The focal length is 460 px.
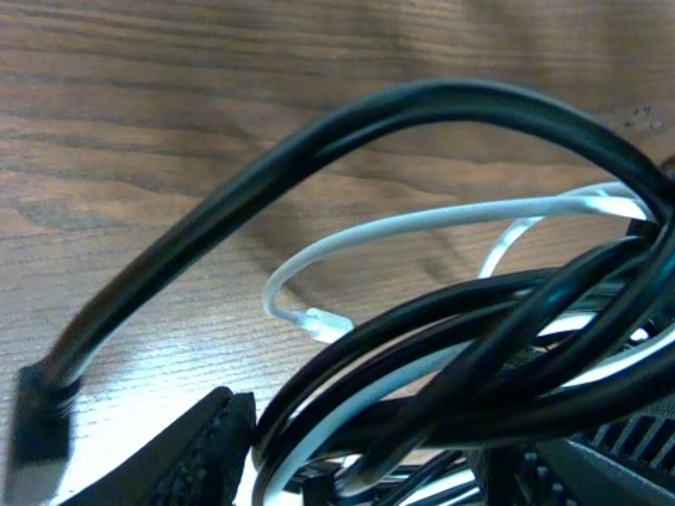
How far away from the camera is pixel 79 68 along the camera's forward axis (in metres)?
0.20

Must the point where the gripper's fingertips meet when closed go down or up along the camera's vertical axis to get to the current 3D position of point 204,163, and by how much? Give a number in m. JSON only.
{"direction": "up", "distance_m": 0.075}

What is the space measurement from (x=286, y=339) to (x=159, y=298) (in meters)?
0.06

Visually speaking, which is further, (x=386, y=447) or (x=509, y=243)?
(x=509, y=243)

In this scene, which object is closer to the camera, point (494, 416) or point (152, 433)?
point (494, 416)

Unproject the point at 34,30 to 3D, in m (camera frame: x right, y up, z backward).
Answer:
(-0.124, 0.092, -0.193)

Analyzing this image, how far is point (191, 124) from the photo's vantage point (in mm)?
213

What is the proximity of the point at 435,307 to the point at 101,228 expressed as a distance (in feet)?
0.56

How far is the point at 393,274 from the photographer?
0.816 ft

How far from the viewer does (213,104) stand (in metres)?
0.22

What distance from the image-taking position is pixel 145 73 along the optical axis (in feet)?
0.68

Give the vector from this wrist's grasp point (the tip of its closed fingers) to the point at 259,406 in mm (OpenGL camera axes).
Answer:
(-42, -42, -132)

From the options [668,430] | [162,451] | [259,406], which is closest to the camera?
[162,451]

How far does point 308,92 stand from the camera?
23.1cm

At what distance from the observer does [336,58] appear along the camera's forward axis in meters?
0.24

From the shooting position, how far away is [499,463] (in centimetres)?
8.1

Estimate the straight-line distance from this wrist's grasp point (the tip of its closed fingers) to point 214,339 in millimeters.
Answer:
138

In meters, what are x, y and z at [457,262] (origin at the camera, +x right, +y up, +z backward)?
(0.070, -0.005, -0.262)

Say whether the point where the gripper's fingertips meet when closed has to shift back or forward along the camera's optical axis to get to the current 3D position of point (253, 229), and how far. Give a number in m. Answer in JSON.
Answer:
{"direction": "forward", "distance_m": 0.128}

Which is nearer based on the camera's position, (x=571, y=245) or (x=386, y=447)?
(x=386, y=447)

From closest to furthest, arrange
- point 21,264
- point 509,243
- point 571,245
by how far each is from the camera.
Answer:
1. point 21,264
2. point 509,243
3. point 571,245

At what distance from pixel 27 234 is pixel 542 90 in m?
0.29

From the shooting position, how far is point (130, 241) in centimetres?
20.6

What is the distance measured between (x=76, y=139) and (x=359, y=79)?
5.35 inches

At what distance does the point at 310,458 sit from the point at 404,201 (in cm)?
18.1

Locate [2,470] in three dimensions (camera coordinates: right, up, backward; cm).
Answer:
(-13.7, -8.9, -19.2)

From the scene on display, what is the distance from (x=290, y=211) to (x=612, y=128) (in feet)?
0.76
